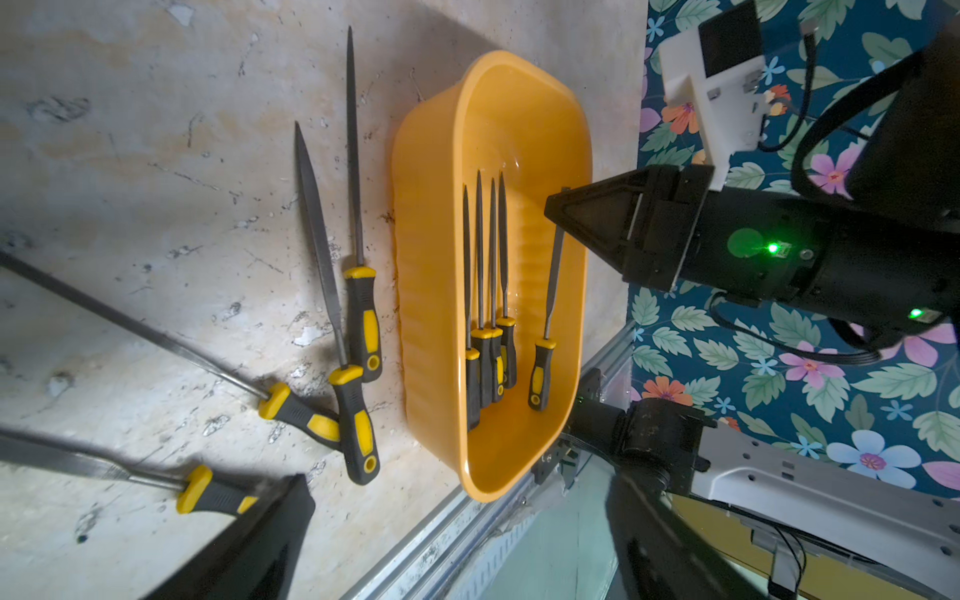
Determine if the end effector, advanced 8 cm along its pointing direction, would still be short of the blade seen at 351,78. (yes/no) Yes
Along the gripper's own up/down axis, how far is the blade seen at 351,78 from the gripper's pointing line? Up by 10.7 cm
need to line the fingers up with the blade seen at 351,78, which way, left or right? Left
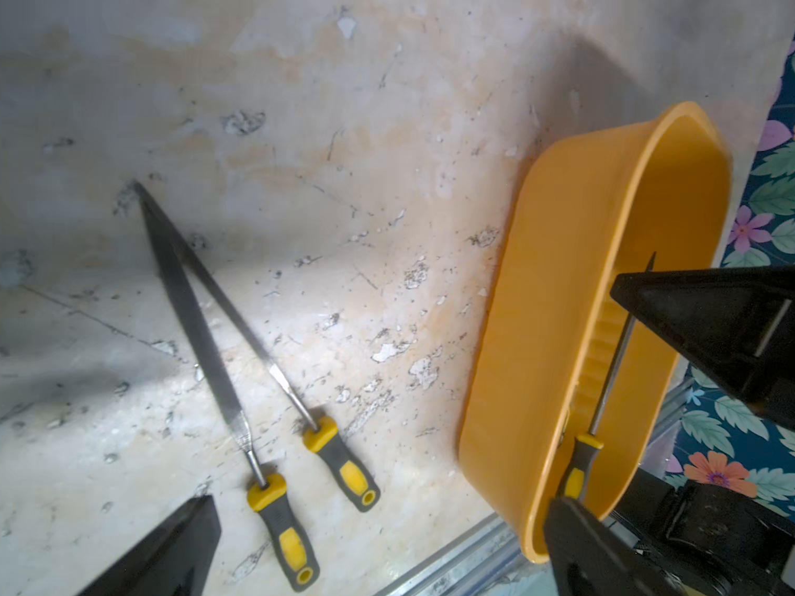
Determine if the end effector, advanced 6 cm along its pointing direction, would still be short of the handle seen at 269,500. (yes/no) No
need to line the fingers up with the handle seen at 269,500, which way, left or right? Left
